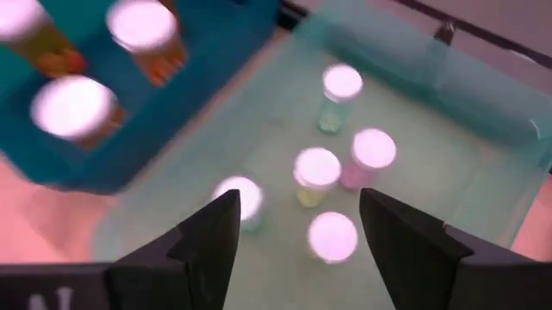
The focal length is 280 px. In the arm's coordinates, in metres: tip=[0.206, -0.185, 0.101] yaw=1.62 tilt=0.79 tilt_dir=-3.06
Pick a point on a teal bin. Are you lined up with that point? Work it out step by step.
Teal bin: pixel (483, 146)
Going straight down, the gripper lands at: (294, 241)
Offset right in the picture ≈ 0.160 m
Offset up in the picture ≈ 0.076 m
Picture right, in the arm's axes = (cos(yaw), sin(yaw)) = (cos(1.62), sin(1.62)) = (-0.049, 0.999)
Picture up, in the arm's axes = (-sin(yaw), cos(yaw)) = (-0.999, -0.049)
Move = offset right · picture right + offset up · picture up = 0.160 · (-0.049, 0.999) + 0.076 · (-0.999, -0.049) = (-0.084, 0.156) m
New position = tip + move = (0.206, -0.185) + (-0.084, 0.156) = (0.122, -0.029) m
Length of the move = √((-0.084)² + 0.156²) = 0.177 m
Lined up (within 0.02 m)? 0.177 ≥ 0.02, so no
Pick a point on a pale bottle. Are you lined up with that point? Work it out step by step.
Pale bottle: pixel (334, 235)
Going straight down, the gripper lands at: (294, 241)
Offset right in the picture ≈ 0.021 m
Offset up in the picture ≈ -0.003 m
Picture right, in the arm's axes = (cos(yaw), sin(yaw)) = (cos(1.62), sin(1.62)) = (-0.049, 0.999)
Picture up, in the arm's axes = (-sin(yaw), cos(yaw)) = (-0.999, -0.049)
Move = offset right · picture right + offset up · picture up = 0.021 · (-0.049, 0.999) + (-0.003) · (-0.999, -0.049) = (0.002, 0.021) m
New position = tip + move = (0.206, -0.185) + (0.002, 0.021) = (0.208, -0.164) m
Length of the move = √(0.002² + 0.021²) = 0.021 m
Lined up (within 0.02 m)? 0.021 ≥ 0.02, so no
